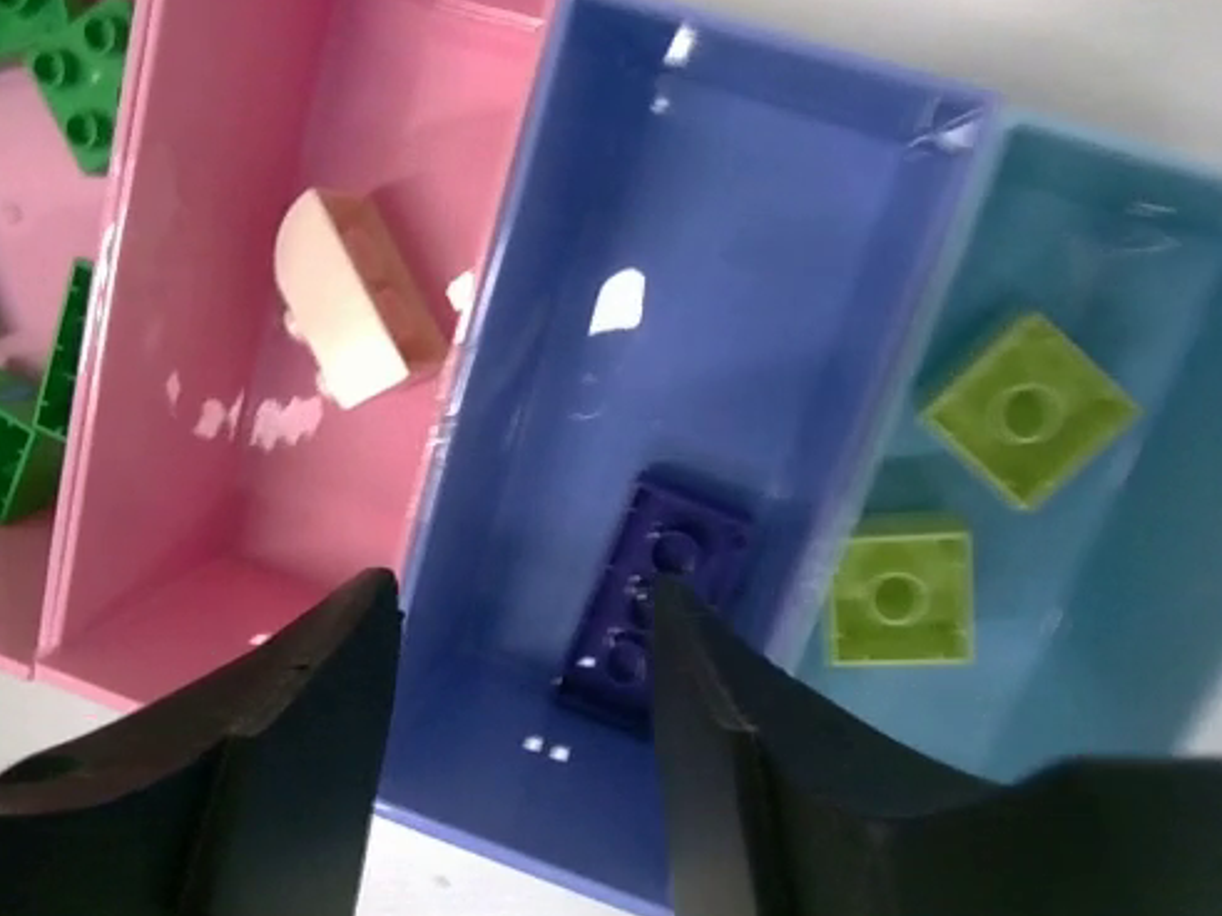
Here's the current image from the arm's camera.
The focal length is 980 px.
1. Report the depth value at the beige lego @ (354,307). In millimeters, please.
220
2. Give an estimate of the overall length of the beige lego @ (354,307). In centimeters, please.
4.7
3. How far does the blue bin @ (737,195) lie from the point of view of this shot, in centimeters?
23.1
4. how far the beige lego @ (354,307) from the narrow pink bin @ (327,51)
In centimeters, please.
7.0
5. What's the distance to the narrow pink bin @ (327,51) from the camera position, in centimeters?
24.0
